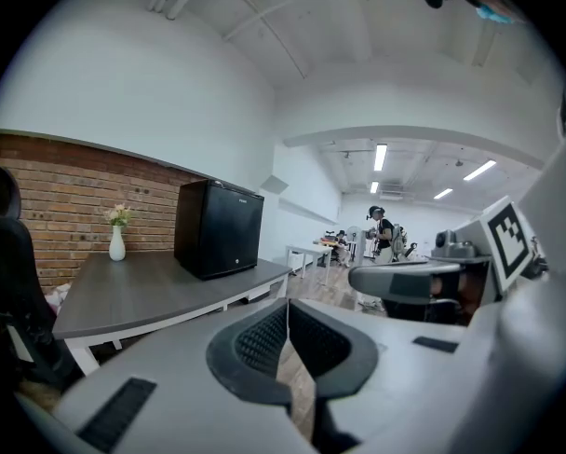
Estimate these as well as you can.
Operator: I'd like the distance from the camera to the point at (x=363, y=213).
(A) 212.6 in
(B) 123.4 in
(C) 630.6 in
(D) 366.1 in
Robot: (A)
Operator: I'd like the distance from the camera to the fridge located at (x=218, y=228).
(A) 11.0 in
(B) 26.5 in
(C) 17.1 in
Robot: (B)
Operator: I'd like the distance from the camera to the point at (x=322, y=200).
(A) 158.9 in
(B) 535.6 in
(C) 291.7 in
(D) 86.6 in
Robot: (A)
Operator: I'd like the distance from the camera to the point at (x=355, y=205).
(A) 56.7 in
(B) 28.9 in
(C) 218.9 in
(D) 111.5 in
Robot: (C)
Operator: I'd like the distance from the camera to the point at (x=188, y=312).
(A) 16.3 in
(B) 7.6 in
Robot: (A)
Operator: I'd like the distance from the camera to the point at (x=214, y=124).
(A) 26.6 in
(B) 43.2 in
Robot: (B)
